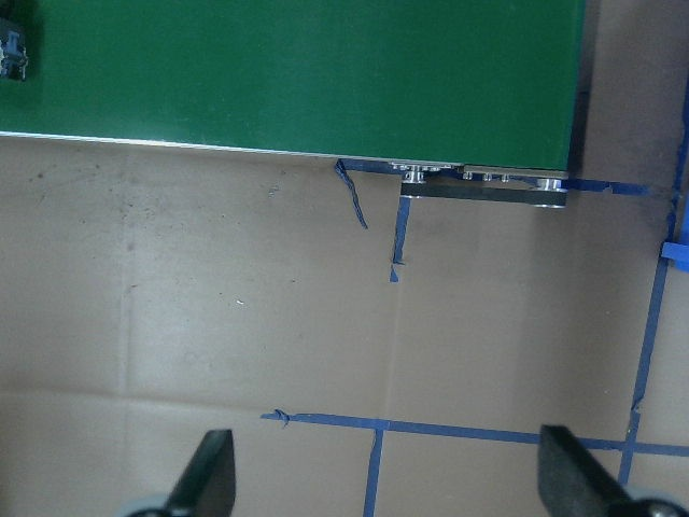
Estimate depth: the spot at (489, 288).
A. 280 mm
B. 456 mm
B. 456 mm
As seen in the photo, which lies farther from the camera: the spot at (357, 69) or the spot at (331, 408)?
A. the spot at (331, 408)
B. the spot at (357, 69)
A. the spot at (331, 408)
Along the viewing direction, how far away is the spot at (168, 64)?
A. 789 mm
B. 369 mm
B. 369 mm
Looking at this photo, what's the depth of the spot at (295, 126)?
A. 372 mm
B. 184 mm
A. 372 mm
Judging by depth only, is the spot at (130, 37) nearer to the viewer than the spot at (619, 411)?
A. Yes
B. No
A. Yes
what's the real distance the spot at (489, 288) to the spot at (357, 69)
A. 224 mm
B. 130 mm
A. 224 mm
